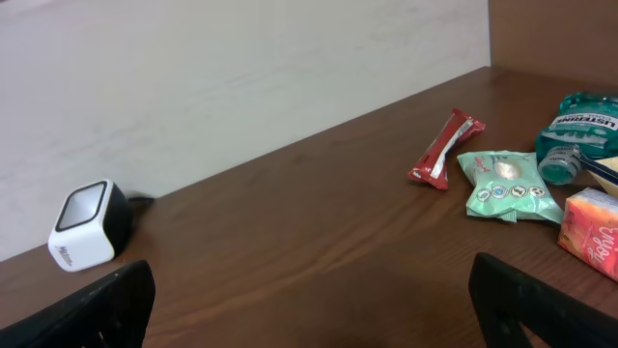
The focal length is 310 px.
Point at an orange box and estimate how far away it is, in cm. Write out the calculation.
Location: (603, 232)
Endpoints: (588, 188), (588, 264)
Span in the image = 264 - 188 = 76 px
Actual span ~ 5.9 cm
Distance = focal length * actual span / span in the image = 310 * 5.9 / 76 = 24.1 cm
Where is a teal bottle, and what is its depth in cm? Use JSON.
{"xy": [579, 135], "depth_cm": 32.5}
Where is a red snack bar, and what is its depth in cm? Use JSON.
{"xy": [444, 146], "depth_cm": 39.3}
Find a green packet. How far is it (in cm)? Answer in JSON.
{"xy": [507, 186], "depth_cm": 30.0}
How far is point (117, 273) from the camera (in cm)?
8.1
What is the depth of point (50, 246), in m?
0.440
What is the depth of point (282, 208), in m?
0.443
